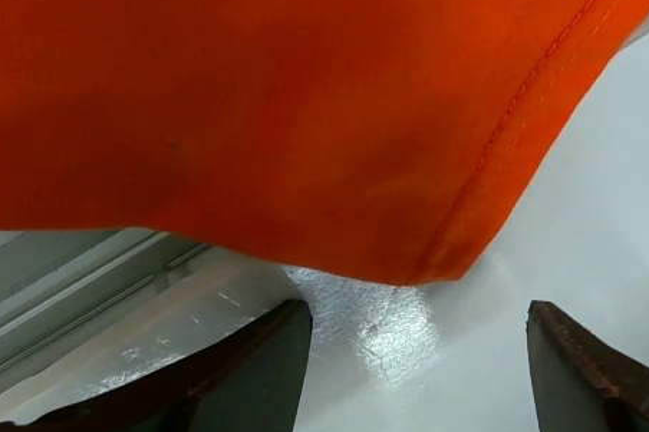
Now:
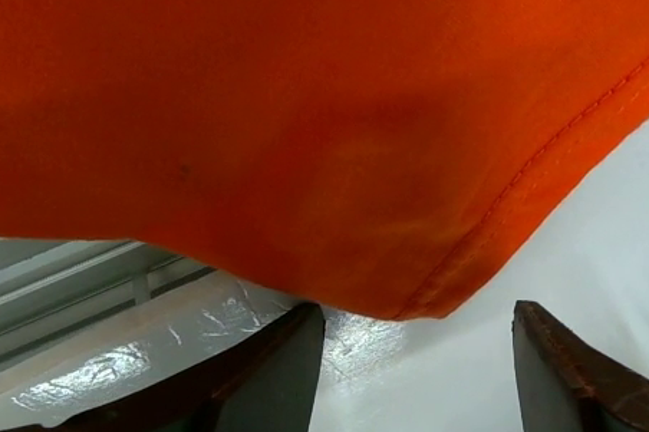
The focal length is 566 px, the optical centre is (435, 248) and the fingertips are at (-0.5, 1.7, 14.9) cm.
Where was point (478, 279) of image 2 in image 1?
[486, 232]
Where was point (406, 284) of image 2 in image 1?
[413, 245]
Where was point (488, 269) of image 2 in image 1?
[494, 220]
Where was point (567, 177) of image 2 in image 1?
[556, 113]
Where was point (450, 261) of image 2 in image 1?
[453, 216]
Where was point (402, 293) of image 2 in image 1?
[411, 255]
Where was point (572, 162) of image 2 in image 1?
[557, 96]
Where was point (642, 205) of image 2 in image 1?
[648, 146]
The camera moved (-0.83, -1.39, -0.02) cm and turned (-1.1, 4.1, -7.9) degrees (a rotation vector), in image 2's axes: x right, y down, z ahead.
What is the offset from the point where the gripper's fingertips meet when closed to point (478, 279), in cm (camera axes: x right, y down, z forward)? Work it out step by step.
In image 1: (486, 232)
Lens distortion: small
Corrected for the turn = (486, 232) rotated by (1.1, -4.1, 7.9) degrees = (448, 226)
Shift in y = 226 − 279 = -53 px
Pixels from centre = 226 − 248 = -22 px
Depth = (focal length × move down − pixels from centre × move ahead) / shift = (566 × (-1.39) − (-22) × (-0.02)) / (-53) = (-786.74 − 0.44) / (-53) = -787.18 / (-53) = 14.9 cm
Right of the camera = (x − centre x) × depth / focal length = (478 − 435) × 14.9 / 566 = 1.1 cm
Down from the camera = (y − centre y) × depth / focal length = (279 − 248) × 14.9 / 566 = 0.8 cm
From the fingertips = (right, down, depth) − fingertips = (1.1, 0.8, 14.9) − (-0.5, 1.7, 14.9) = (1.6, -0.9, 0.0) cm
Is that point where the fingertips would close? maybe
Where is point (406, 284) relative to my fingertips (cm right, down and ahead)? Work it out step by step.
In image 1: (413, 245)
Lens distortion: small
Corrected for the turn = (413, 245) rotated by (1.1, -4.1, 7.9) degrees = (374, 228)
Shift in y = 228 − 284 = -56 px
Pixels from centre = 228 − 248 = -20 px
Depth = (focal length × move down − pixels from centre × move ahead) / shift = (566 × (-1.39) − (-20) × (-0.02)) / (-56) = (-786.74 − 0.4) / (-56) = -787.14 / (-56) = 14.1 cm
Right of the camera = (x − centre x) × depth / focal length = (406 − 435) × 14.1 / 566 = -0.7 cm
Down from the camera = (y − centre y) × depth / focal length = (284 − 248) × 14.1 / 566 = 0.9 cm
From the fingertips = (right, down, depth) − fingertips = (-0.7, 0.9, 14.1) − (-0.5, 1.7, 14.9) = (-0.2, -0.8, -0.8) cm
Is that point where the fingertips would close? maybe
